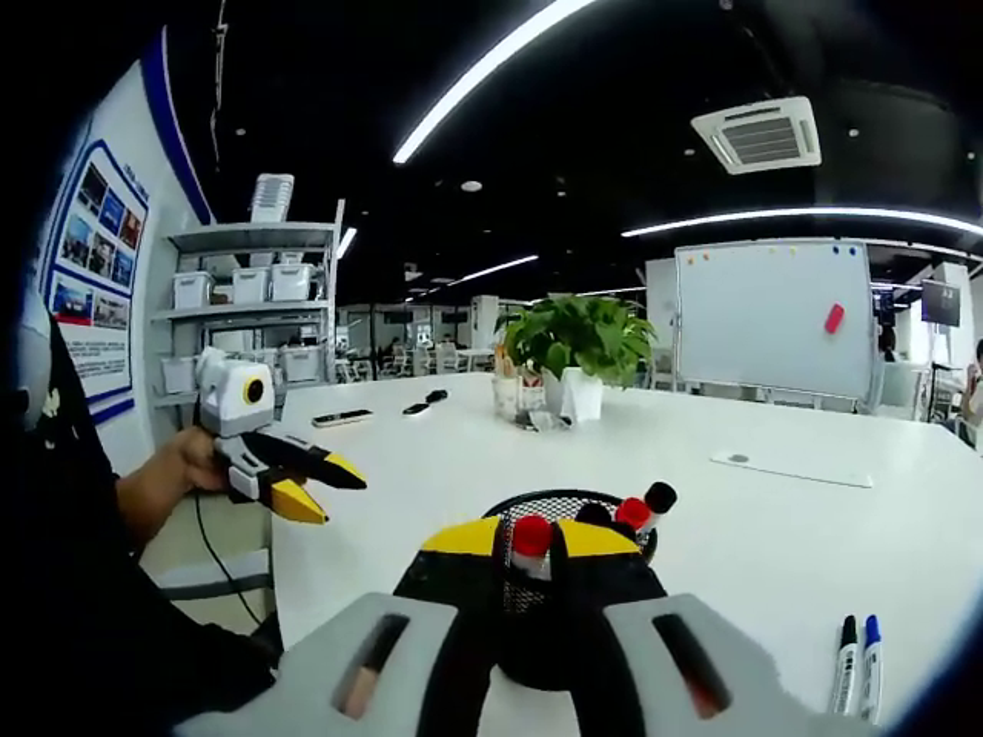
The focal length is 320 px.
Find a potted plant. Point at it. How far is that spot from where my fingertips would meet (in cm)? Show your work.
Where the fingertips would meet: at (542, 506), depth: about 12.8 cm
Potted plant: at (585, 344), depth: about 65.4 cm
Forward = object depth - fingertip depth = 65.4 - 12.8 = 52.6 cm
Right of the fingertips: about 13.3 cm
Down from the fingertips: about -11.7 cm
Total distance = sqrt(forward^2 + right^2 + down^2) = sqrt(52.6^2 + 13.3^2 + (-11.7)^2) = 55.5 cm
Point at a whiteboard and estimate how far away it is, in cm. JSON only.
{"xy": [756, 298], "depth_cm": 99.6}
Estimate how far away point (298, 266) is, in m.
1.711
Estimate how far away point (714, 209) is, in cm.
298.8
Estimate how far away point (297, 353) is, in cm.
197.9
